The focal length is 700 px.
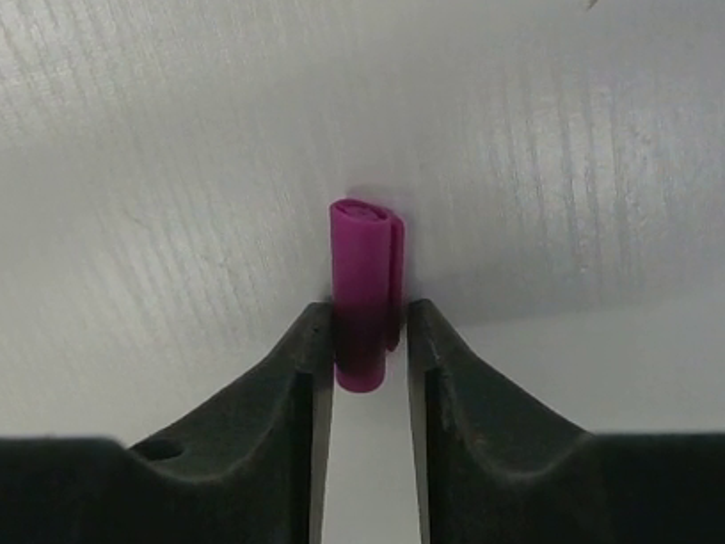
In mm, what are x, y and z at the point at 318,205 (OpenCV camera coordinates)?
(-9, -13, 138)

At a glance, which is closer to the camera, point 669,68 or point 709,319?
point 669,68

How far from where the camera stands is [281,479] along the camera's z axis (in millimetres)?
83

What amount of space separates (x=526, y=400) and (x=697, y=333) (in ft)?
0.259

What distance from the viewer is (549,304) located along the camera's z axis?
0.485ft

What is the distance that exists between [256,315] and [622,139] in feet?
0.270

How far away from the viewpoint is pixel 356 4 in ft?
0.392

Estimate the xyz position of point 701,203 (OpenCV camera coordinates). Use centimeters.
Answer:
(6.7, -1.4, 13.6)

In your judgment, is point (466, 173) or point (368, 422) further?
point (368, 422)

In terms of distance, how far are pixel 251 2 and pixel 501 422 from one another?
0.271 feet

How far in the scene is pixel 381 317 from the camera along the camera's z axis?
5.64 inches

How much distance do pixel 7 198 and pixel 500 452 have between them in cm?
11.3

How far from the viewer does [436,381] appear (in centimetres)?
10.1

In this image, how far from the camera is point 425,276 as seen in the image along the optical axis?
14.5 cm

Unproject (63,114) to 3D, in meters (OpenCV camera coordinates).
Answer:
(-0.056, -0.030, 0.130)

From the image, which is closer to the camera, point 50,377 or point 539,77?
point 539,77

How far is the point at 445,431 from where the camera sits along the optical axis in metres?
0.089

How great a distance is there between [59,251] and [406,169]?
0.240 feet

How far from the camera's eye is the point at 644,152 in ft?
0.431

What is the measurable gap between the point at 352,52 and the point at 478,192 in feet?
0.120

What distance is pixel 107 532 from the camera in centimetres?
4.1
